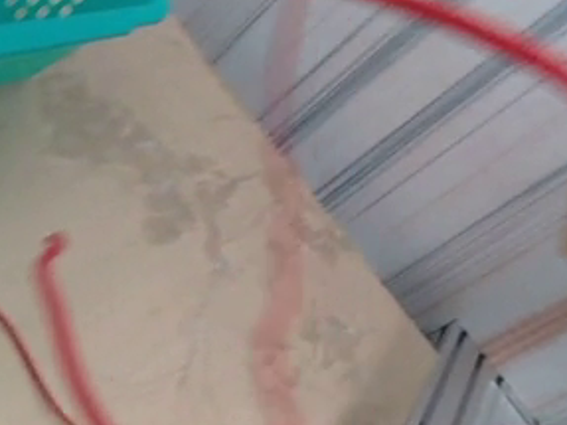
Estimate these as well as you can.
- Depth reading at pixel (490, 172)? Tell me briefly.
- Its depth is about 71.5 cm.
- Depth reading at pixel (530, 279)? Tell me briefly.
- Its depth is about 73.4 cm.
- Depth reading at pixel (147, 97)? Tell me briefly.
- Its depth is about 60.9 cm.
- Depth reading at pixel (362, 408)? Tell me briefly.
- Its depth is about 58.8 cm.
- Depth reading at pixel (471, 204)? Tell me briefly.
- Its depth is about 73.2 cm.
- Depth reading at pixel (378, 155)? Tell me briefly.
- Its depth is about 75.2 cm.
